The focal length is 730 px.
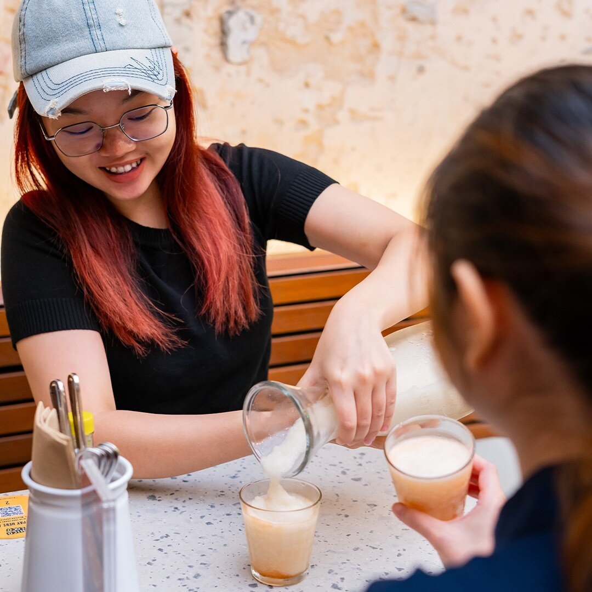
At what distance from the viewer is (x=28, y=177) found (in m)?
1.43

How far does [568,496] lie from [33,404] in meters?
1.88

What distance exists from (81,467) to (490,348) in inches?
16.7

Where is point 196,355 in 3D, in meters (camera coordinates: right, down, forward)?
(-0.20, 0.12, 1.49)

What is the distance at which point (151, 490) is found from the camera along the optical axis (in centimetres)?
116

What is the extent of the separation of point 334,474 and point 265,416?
0.31m

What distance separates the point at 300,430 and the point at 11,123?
186cm

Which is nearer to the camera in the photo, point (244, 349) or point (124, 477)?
point (124, 477)

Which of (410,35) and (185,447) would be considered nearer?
(185,447)

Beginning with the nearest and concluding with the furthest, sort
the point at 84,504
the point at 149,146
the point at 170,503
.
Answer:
the point at 84,504, the point at 170,503, the point at 149,146

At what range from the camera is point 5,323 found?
2049mm

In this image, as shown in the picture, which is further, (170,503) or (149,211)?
(149,211)

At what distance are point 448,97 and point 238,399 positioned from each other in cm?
180

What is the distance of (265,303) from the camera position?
1.62 meters

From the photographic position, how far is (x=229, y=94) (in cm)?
261

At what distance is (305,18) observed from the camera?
8.61 ft

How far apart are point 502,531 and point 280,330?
1844 mm

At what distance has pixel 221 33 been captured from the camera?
2551 millimetres

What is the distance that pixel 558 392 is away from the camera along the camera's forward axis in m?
0.54

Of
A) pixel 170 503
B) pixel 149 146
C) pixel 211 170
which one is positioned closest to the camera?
pixel 170 503

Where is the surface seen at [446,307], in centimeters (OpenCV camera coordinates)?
(12, 1, 60)

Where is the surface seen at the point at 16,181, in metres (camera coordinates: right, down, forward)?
(-0.55, -0.22, 1.44)

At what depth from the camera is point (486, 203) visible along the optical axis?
1.77ft
